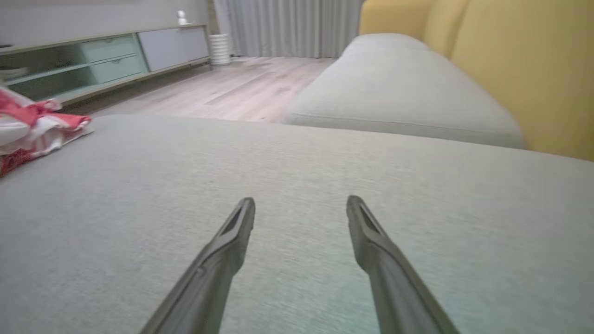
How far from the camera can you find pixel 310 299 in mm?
144

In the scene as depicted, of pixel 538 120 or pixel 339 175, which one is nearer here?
pixel 339 175

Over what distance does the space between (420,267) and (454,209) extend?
7.7 cm

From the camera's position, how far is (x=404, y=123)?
1.597 feet

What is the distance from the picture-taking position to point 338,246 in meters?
0.173

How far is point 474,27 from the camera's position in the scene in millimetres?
940

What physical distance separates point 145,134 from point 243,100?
1.518m

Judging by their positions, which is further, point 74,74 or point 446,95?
point 74,74

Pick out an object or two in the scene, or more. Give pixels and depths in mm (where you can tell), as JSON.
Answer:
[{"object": "low sideboard", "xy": [107, 61], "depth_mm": 1686}, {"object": "yellow backrest", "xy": [524, 69], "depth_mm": 542}, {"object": "garment", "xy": [33, 125]}]

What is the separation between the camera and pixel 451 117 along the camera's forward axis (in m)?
0.475

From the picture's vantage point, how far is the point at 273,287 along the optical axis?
15.1 cm

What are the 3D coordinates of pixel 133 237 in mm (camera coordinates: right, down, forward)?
(-138, 44, 191)

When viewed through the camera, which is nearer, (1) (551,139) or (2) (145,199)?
(2) (145,199)

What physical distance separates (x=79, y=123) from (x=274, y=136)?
343 mm

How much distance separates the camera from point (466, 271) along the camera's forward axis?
0.154 m

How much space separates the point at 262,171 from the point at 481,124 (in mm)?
476

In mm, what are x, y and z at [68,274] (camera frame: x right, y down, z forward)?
(-176, 68, 167)

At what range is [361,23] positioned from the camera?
94.20 inches
